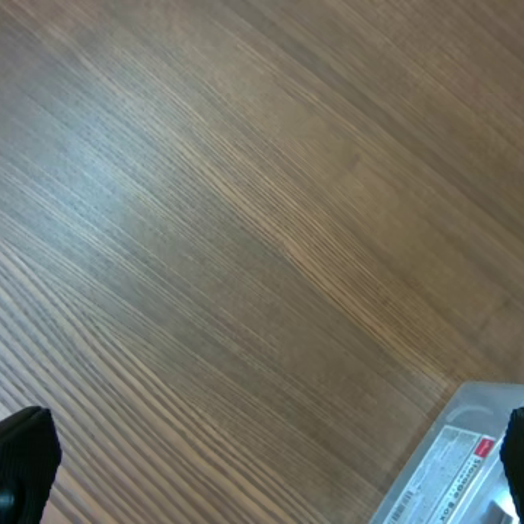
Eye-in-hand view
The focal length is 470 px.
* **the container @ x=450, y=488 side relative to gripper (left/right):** right
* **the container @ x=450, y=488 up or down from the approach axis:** down
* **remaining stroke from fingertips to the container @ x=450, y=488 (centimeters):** 11.6
